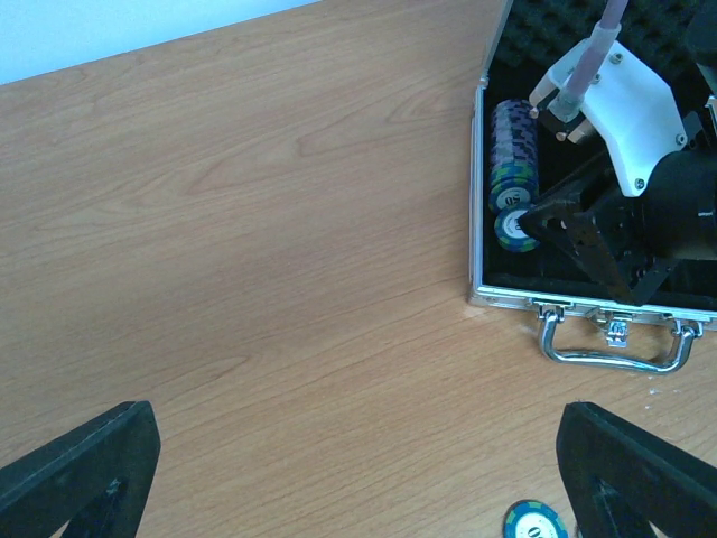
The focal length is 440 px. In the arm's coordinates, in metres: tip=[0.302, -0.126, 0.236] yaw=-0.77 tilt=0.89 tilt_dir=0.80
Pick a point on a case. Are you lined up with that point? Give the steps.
Case: pixel (539, 280)
Spot straight below the gripper: (360, 466)
Error right in the image ≈ 0.133 m
Error up in the image ≈ 0.124 m
Image right, in the arm's axes = (cos(yaw), sin(yaw)) = (cos(-0.77), sin(-0.77)) = (0.718, -0.696)
Image up, in the arm's axes = (-sin(yaw), cos(yaw)) = (0.696, 0.718)
Move = error right × image right + error up × image up = 0.133 × (0.718, -0.696) + 0.124 × (0.696, 0.718) = (0.182, -0.004) m
Goal = tip + move = (0.302, -0.126) + (0.182, -0.004) = (0.484, -0.130) m
Distance to move = √(0.182² + (-0.004)²) = 0.182 m
Lined up (within 0.02 m)? 0.182 ≥ 0.02, so no
